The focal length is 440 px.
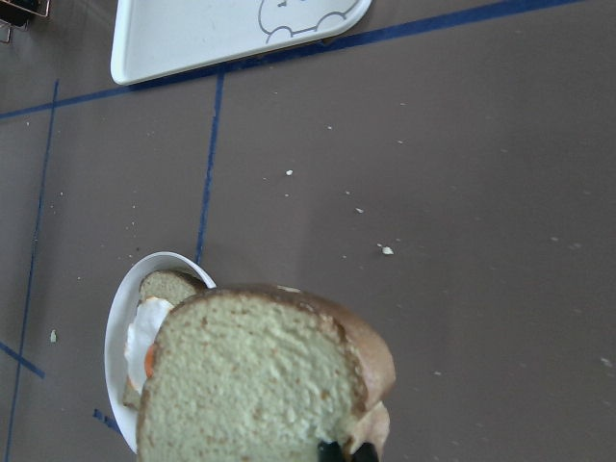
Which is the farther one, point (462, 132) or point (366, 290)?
point (366, 290)

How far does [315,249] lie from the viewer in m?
0.355

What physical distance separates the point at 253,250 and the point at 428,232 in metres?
0.165

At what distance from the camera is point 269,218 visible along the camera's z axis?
38.8 centimetres

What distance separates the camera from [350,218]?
1.104 feet

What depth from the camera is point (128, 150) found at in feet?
1.788

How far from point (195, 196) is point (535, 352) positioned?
1.096 feet

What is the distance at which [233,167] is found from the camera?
423 mm

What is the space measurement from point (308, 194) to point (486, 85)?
15.3 cm

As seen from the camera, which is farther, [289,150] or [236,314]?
[289,150]

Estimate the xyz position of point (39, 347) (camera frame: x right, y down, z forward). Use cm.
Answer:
(-39.5, 17.4, 65.2)

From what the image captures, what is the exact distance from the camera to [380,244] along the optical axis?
1.047 ft

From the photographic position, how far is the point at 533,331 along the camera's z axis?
254 mm

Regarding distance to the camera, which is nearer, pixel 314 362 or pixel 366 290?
pixel 314 362

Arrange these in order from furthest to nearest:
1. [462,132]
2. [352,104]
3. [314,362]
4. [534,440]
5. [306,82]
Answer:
[306,82] → [352,104] → [462,132] → [534,440] → [314,362]

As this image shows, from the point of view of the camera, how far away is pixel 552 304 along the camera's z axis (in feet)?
0.819

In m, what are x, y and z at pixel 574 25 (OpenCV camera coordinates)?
(0.153, -0.118, 0.255)

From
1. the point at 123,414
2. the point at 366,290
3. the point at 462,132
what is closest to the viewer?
the point at 462,132

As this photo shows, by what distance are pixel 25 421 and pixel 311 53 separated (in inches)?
26.38

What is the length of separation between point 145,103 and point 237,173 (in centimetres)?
19.4

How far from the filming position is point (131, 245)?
522 mm

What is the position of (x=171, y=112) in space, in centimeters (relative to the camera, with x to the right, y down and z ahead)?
(-15.3, -13.1, 49.5)

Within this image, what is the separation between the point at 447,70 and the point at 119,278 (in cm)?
42.8
